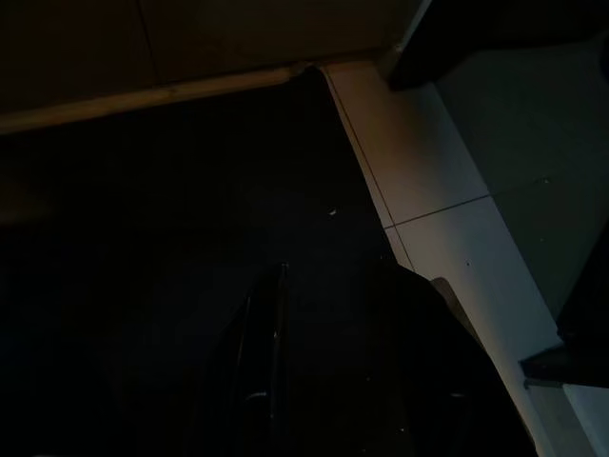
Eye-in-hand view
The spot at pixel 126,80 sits 766 millimetres from the camera.
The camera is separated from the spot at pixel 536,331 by 843 millimetres.
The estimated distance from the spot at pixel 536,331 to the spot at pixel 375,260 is 392 millimetres.
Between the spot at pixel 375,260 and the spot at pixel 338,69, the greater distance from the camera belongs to the spot at pixel 338,69.
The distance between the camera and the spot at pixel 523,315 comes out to 847 millimetres.
